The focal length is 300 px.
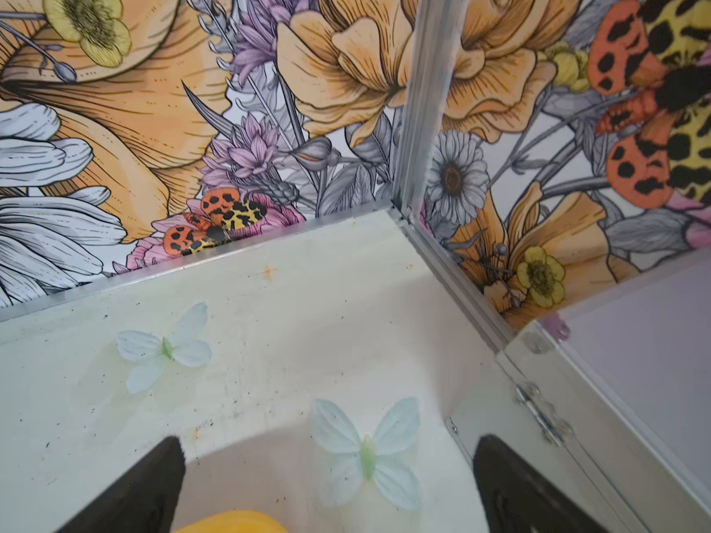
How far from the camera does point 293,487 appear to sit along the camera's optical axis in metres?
0.24

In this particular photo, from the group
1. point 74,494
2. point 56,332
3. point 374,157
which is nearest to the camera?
point 74,494

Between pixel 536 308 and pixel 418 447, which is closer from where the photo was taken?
pixel 418 447

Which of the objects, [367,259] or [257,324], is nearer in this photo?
[257,324]

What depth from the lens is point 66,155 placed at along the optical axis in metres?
0.29

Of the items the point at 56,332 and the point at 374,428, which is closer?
the point at 374,428

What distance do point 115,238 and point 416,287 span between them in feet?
1.31

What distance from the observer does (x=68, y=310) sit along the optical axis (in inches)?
13.47

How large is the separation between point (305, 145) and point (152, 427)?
0.35m

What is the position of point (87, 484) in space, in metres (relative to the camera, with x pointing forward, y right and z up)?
(0.231, -0.233, -0.178)

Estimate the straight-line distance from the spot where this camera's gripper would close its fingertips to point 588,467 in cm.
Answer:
14.3

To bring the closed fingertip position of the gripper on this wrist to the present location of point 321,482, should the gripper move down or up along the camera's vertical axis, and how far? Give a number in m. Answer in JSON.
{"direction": "down", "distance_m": 0.117}

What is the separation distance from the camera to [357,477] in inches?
9.78

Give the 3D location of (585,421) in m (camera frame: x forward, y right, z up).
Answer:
(0.150, 0.109, -0.070)

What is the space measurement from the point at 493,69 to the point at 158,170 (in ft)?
1.27

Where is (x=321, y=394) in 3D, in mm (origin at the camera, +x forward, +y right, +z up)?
(292, -35, -121)

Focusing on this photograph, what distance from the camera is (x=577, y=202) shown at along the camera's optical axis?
0.29 m

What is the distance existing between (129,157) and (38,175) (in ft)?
0.29

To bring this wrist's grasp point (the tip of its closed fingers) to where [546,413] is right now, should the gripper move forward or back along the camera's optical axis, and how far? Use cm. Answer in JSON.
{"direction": "forward", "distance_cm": 7.8}

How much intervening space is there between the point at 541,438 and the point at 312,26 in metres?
0.39

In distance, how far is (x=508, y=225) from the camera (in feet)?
1.22

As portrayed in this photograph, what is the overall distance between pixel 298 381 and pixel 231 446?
0.266 feet

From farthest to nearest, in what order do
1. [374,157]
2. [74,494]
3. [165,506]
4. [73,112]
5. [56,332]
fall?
1. [374,157]
2. [56,332]
3. [73,112]
4. [74,494]
5. [165,506]

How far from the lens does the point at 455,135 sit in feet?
1.35

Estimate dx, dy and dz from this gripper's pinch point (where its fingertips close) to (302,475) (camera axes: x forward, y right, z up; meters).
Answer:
(0.155, -0.037, -0.114)

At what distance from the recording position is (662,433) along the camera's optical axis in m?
0.13

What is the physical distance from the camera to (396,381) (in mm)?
305
